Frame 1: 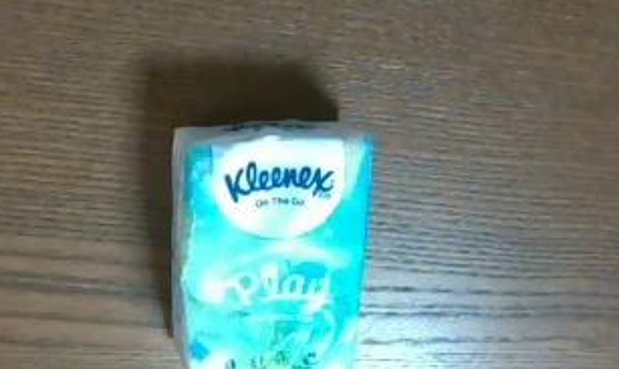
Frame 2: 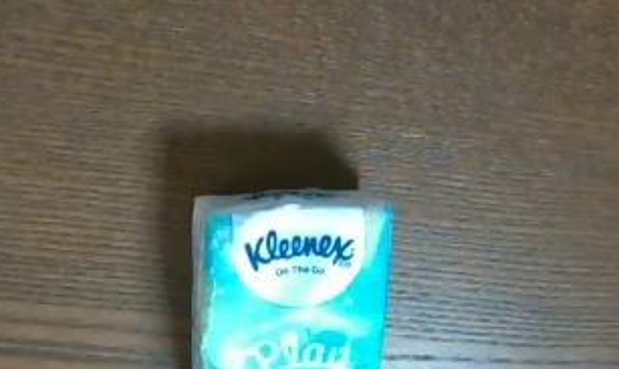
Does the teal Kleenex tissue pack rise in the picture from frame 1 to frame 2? No
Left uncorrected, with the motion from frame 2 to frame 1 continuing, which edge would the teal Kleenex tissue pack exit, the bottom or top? Top
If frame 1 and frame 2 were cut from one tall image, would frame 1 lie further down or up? Down
